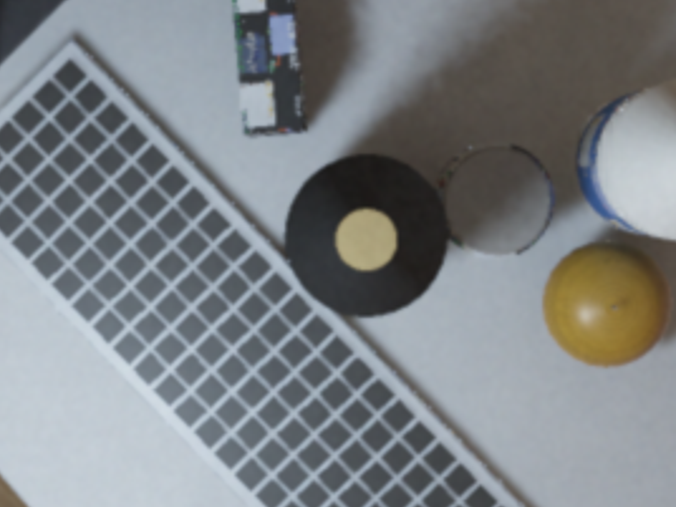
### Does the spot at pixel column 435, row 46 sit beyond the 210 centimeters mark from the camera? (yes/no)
no

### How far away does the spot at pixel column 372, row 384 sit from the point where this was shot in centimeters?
135 centimeters

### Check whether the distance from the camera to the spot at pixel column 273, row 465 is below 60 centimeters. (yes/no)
no

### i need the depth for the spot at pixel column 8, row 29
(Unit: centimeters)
135 centimeters

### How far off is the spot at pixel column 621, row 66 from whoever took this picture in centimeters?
136 centimeters

